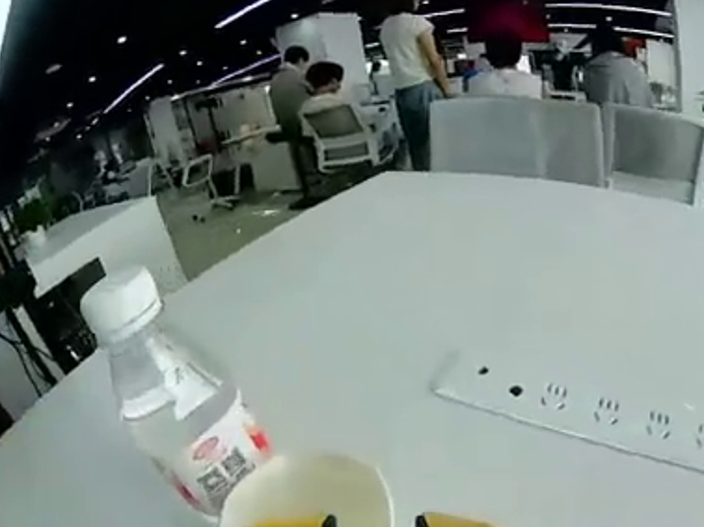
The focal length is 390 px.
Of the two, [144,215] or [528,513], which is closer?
[528,513]

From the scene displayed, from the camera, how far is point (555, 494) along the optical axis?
187 mm

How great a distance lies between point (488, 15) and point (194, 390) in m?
2.98

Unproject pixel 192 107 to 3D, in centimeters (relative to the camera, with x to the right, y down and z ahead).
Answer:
(-227.4, -236.6, 512.4)

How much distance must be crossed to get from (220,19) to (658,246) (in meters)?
5.74

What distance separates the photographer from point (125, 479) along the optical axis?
10.29 inches

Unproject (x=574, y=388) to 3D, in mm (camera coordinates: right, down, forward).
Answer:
(173, 90, 260)

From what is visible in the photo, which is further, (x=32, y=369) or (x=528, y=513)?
(x=32, y=369)

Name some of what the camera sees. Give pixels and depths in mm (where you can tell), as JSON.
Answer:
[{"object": "white power strip", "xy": [615, 425], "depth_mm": 217}, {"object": "paper cup", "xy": [321, 505]}, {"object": "clear water bottle", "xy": [176, 406]}]

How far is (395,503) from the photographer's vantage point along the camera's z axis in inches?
8.30

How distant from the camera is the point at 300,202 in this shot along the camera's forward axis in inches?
154.49

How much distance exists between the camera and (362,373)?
330mm

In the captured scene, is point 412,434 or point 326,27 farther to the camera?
point 326,27

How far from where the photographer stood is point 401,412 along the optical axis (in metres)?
0.28

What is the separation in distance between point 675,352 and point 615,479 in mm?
159

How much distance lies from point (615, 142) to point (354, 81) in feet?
14.86

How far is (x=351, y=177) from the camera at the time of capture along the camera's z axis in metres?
3.02

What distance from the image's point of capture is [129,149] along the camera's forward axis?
16.410ft
